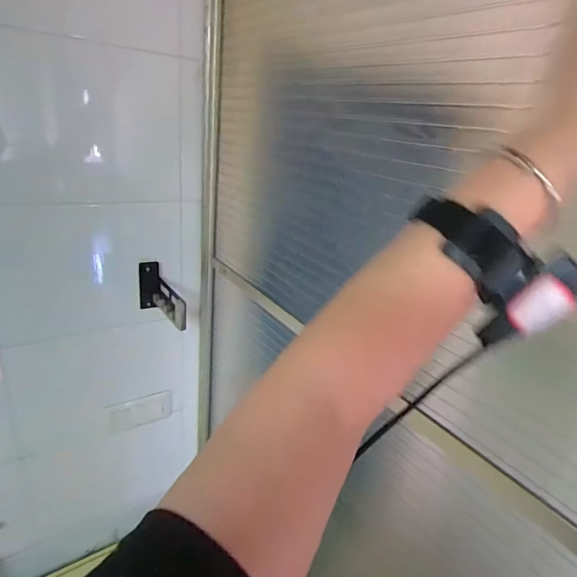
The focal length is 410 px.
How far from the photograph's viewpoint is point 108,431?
93.4 cm

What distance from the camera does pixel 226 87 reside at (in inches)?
27.42

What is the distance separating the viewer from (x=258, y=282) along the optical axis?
71.8cm

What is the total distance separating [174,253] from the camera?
2.598 feet

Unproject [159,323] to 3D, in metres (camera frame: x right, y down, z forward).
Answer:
(-0.288, 0.077, 0.912)

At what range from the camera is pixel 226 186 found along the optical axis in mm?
765

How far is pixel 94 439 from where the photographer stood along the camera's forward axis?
3.081 feet

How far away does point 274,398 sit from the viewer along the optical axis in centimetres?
25.7

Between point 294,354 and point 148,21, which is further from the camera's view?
point 148,21

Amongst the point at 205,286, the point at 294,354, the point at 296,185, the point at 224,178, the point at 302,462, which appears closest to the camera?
the point at 302,462

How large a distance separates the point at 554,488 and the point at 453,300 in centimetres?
22.6

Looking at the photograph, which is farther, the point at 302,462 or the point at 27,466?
the point at 27,466

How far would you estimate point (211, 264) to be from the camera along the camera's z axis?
0.82 m

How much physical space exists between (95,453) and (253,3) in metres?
0.94

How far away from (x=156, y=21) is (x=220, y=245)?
1.251ft

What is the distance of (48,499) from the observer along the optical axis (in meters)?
0.89

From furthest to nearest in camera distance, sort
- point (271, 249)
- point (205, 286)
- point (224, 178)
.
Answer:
point (205, 286) → point (224, 178) → point (271, 249)

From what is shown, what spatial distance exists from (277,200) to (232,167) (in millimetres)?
143

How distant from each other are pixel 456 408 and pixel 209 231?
22.06 inches

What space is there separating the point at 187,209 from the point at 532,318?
2.153 ft

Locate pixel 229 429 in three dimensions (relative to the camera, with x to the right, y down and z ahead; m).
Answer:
(-0.036, 0.086, 0.250)

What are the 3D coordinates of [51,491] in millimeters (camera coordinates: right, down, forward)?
(-516, 442, 889)

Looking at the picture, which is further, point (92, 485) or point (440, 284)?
point (92, 485)
